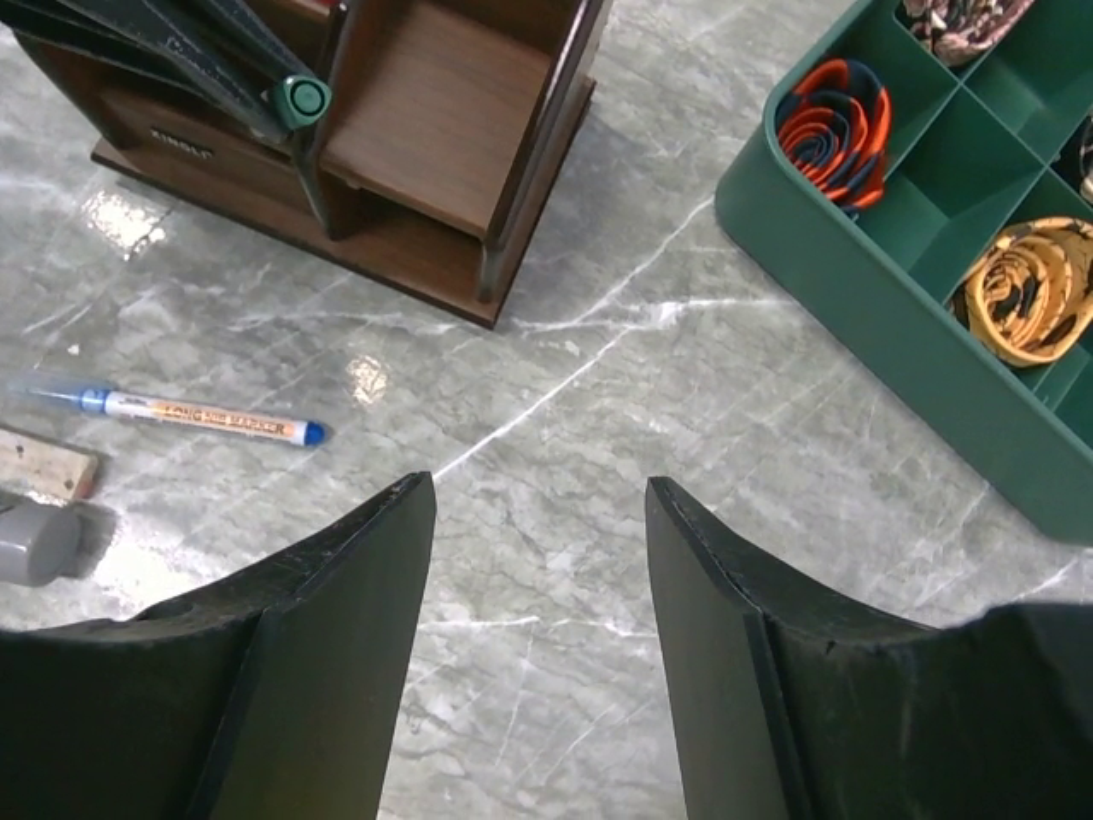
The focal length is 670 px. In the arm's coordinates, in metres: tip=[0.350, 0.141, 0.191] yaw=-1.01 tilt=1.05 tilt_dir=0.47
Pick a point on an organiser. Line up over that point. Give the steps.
Organiser: pixel (450, 120)
Spot straight below the gripper: (492, 507)
Offset right in the image ~ -0.025 m
Offset up in the image ~ 0.144 m
Image right, in the arm's axes = (cos(yaw), sin(yaw)) = (cos(-1.01), sin(-1.01)) = (0.532, -0.847)
Image up, in the arm's axes = (-sin(yaw), cos(yaw)) = (0.847, 0.532)
Move = offset right * image right + offset up * image up = -0.025 * (0.532, -0.847) + 0.144 * (0.847, 0.532) = (0.109, 0.098) m
Goal = tip + move = (0.350, 0.141) + (0.109, 0.098) = (0.459, 0.239) m
Distance to move = sqrt(0.109**2 + 0.098**2) = 0.147 m
Lined up to begin with (within 0.02 m)? 0.147 >= 0.02, so no
